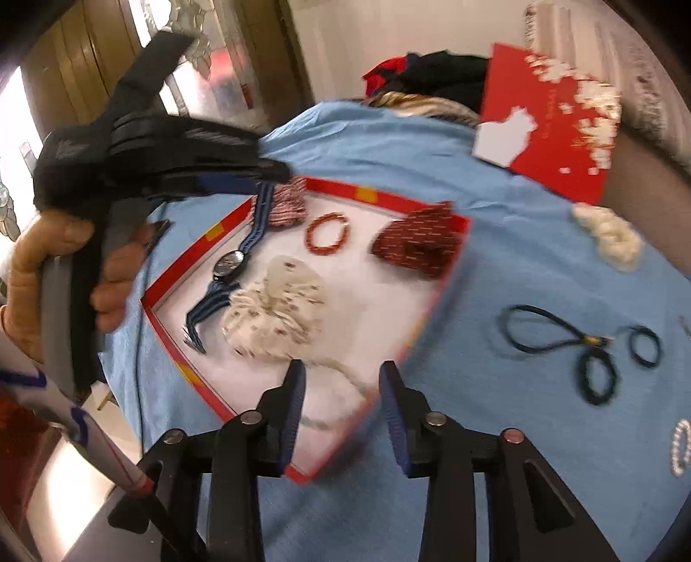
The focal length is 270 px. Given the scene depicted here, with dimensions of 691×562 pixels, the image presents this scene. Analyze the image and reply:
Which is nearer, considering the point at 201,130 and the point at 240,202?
the point at 201,130

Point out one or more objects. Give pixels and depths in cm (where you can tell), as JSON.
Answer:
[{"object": "dark red patterned scrunchie", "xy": [417, 247], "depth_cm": 19.1}, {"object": "blue-strap watch", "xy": [231, 262], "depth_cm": 25.8}, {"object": "red-rimmed box tray", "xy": [391, 201], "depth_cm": 27.5}, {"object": "thin chain", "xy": [341, 376]}, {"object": "red bead bracelet", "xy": [327, 234]}, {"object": "white scrunchie", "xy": [613, 238]}]

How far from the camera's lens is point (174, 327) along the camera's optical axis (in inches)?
9.15

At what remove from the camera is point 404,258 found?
0.654 feet

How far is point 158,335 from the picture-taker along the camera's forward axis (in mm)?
210

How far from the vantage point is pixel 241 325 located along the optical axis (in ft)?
0.605

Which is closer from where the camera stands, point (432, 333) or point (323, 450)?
point (323, 450)

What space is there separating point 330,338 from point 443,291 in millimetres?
107

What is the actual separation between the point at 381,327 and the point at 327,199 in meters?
0.198

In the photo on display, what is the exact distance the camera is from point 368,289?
0.733 feet

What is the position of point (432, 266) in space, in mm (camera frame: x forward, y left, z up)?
(204, -73, 26)

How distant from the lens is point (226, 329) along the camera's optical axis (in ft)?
0.612

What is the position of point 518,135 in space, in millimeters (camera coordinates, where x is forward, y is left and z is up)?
(293, -282, 258)

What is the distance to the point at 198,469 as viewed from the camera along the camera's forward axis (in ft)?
0.204

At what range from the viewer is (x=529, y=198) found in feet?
0.948

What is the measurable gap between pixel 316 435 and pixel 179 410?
124mm

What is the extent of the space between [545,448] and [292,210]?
1.093 feet

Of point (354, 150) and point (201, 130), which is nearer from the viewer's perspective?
point (201, 130)
